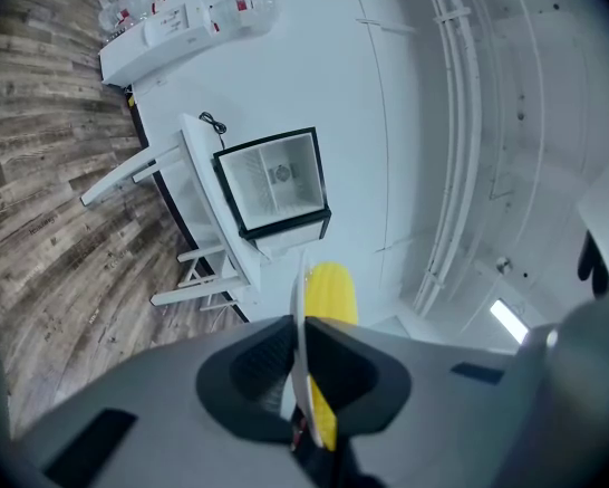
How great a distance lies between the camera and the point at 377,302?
277.8cm

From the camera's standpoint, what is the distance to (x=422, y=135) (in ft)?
4.458

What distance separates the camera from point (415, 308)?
2524 mm

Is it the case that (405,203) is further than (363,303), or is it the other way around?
(363,303)

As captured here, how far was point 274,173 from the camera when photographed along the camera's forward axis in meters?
0.894

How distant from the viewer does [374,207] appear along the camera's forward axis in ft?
5.582

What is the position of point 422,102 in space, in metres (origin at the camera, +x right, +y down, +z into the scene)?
(1.196, -1.411, 1.160)

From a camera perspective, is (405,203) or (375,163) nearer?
(375,163)

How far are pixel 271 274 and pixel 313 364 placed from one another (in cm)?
177.7

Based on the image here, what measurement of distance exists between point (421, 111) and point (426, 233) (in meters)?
1.612

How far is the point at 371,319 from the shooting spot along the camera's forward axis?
279.4 cm

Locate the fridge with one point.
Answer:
(272,181)

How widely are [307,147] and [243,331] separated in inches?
33.14

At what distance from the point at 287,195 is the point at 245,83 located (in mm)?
942

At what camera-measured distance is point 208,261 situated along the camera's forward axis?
61.52 inches

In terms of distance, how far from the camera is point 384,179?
1551 mm

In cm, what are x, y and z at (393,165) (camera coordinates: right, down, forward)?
(90.6, -78.7, 149.4)

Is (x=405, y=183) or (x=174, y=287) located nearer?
(x=174, y=287)
